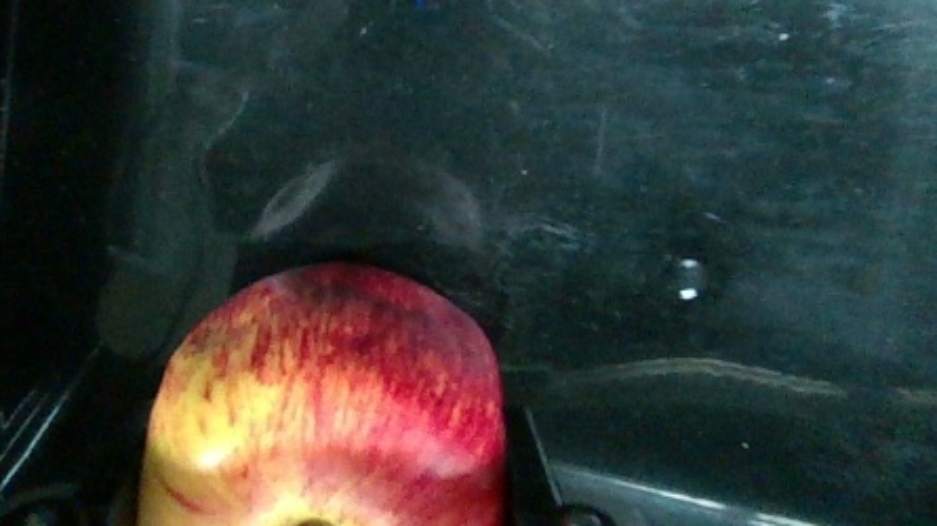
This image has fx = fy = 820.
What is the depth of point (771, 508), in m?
0.18
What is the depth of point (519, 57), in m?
0.16
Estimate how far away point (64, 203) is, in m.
0.18
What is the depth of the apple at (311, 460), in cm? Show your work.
Real size ≈ 5.6 cm
Edge pixels: (144, 460), (504, 460)
Apparent size = 504 - 144 = 360 px
Depth = focal length × real size / apparent size = 820 × 5.6 / 360 = 12.8 cm
